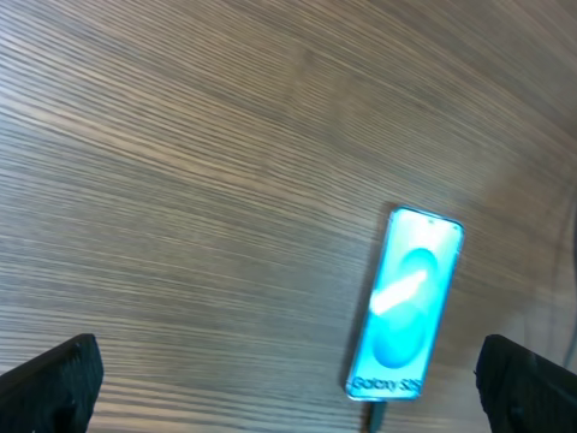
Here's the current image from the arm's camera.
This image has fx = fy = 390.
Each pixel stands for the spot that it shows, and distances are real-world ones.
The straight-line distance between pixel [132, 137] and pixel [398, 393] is 26.0 cm.
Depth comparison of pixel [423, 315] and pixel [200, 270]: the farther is pixel [423, 315].
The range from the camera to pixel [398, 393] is 29.7 cm.
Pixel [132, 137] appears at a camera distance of 20.9 cm.
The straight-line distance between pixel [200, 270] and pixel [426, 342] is 18.6 cm.
